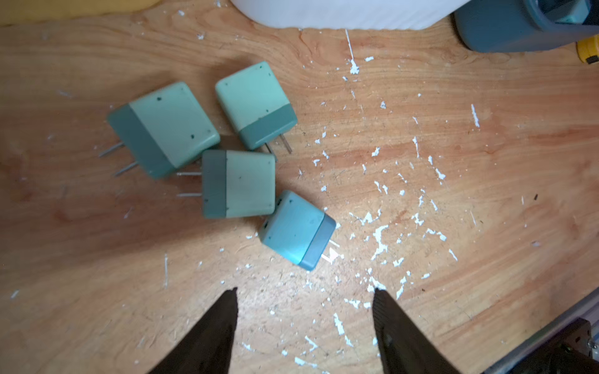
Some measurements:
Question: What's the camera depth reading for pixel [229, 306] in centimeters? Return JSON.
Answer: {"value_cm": 8.7}

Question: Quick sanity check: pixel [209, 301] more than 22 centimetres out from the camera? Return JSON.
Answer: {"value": false}

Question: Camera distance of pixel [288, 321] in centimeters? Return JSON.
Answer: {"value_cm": 17.4}

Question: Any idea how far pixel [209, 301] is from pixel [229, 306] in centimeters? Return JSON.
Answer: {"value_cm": 8.3}

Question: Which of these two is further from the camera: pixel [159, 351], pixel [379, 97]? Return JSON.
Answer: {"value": "pixel [379, 97]"}

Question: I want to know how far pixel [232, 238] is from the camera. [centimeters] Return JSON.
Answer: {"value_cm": 15.9}

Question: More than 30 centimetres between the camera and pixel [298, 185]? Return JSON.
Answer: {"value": false}

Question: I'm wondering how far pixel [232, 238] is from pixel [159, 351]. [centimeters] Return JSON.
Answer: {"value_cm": 8.3}

